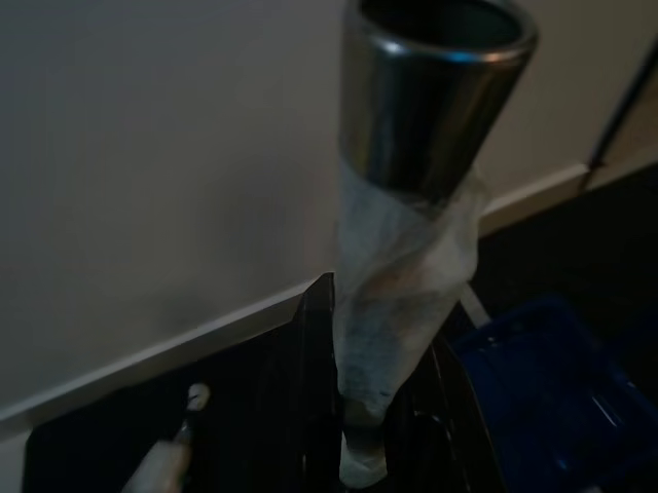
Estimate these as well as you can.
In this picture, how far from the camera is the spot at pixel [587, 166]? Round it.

0.82 m

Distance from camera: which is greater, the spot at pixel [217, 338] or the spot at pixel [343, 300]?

the spot at pixel [217, 338]

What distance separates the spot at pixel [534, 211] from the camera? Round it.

0.84 m

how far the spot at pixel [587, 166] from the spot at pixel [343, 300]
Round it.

0.93 m

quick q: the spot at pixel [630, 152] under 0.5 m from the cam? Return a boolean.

false

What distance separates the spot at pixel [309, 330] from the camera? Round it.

0.07 m

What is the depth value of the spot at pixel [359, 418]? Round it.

0.07 m

